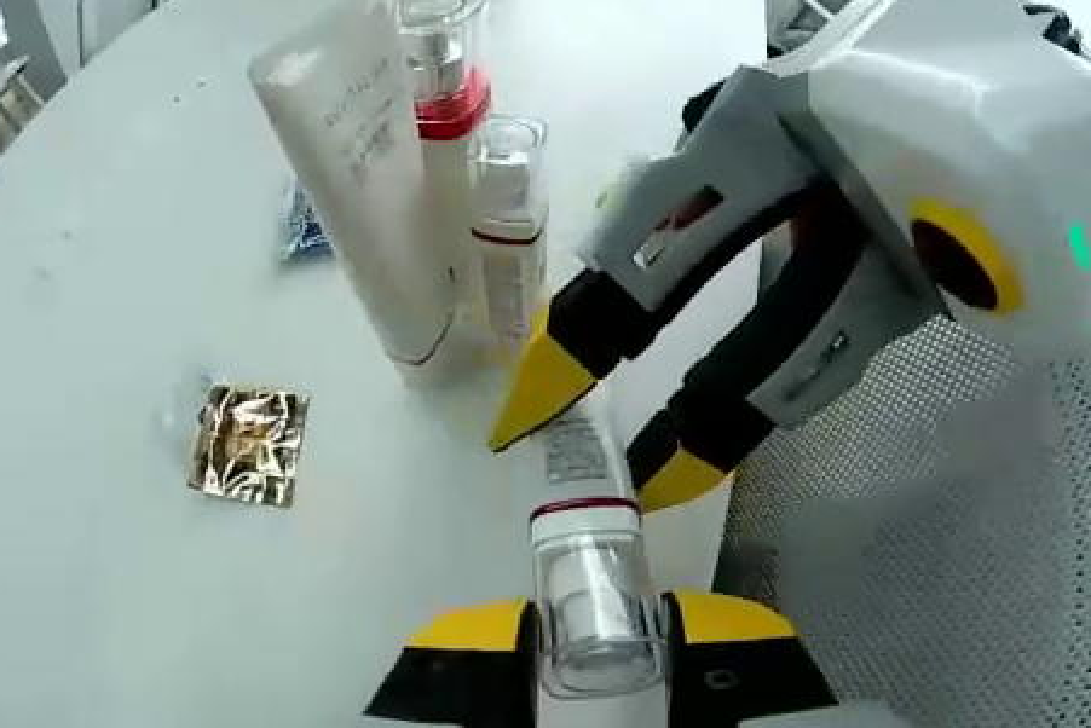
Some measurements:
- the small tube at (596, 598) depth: 10.4 cm.
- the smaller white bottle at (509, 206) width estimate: 2.8 cm.
